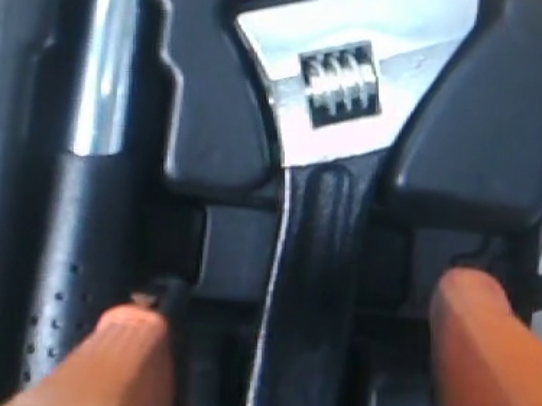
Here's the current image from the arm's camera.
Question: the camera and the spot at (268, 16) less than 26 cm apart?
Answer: yes

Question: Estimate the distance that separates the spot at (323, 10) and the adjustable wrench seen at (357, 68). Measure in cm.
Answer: 1.1 cm

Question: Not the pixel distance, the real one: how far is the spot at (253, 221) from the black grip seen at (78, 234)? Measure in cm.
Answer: 2.9 cm

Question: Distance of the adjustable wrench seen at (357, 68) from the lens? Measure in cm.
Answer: 11.4 cm

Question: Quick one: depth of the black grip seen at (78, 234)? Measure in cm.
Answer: 11.4 cm

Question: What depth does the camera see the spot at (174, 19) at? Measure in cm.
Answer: 11.3 cm

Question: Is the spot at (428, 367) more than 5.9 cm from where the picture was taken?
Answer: yes

